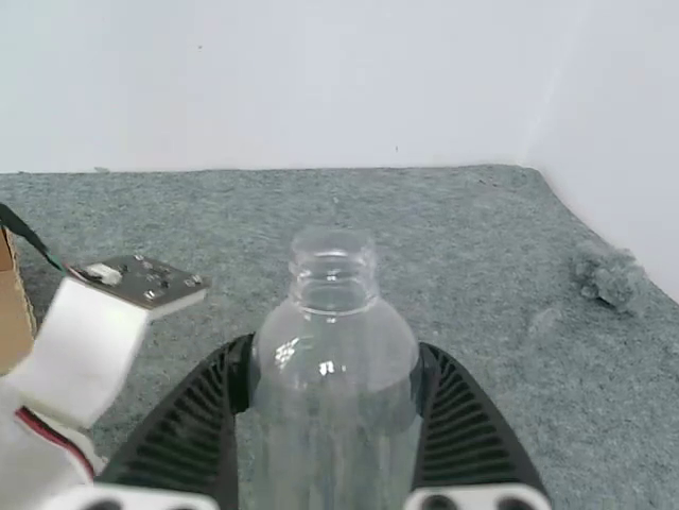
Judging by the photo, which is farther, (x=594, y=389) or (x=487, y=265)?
(x=487, y=265)

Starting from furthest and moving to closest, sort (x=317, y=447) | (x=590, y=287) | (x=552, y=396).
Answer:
(x=590, y=287) → (x=552, y=396) → (x=317, y=447)

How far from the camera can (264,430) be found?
0.121 m

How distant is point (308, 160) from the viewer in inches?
22.45

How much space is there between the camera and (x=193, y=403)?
0.099 meters

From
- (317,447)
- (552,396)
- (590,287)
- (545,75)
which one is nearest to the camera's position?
(317,447)

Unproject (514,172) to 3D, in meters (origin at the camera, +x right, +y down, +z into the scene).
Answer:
(0.224, -0.113, 0.652)

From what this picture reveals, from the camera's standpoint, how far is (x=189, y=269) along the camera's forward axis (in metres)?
0.404

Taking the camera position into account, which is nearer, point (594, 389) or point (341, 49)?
point (594, 389)

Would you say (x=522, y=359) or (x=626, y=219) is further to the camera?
(x=626, y=219)

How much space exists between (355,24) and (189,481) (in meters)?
0.491

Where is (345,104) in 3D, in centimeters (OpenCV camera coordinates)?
(-0.5, -17.0, 53.9)

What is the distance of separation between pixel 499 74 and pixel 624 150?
16.8 centimetres

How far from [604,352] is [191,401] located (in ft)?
1.304

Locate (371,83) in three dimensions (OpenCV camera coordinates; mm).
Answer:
(25, -192, 533)

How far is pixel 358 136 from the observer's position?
1.869ft

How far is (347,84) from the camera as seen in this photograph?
1.723ft

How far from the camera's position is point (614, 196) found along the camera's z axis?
1.822 feet

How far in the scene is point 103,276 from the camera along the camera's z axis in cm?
18.0

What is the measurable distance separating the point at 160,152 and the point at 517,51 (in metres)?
0.424

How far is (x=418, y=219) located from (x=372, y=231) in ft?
0.204

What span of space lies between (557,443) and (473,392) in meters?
0.271

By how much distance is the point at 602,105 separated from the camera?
22.05 inches
